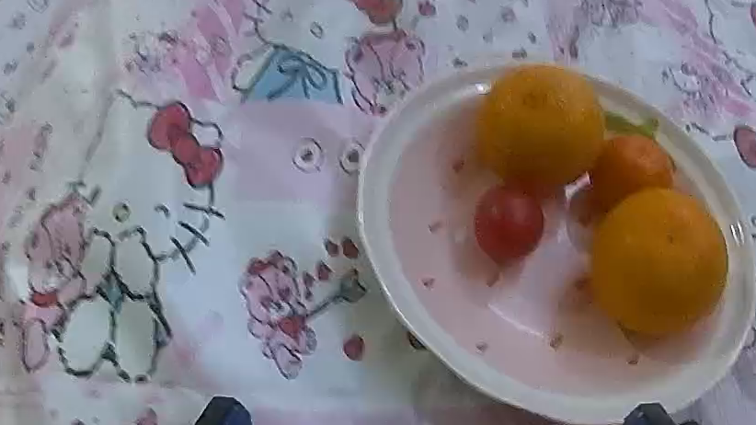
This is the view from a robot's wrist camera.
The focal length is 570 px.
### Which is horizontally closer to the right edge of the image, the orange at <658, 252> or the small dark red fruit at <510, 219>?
The orange

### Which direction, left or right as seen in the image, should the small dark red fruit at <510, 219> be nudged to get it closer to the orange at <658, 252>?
Right

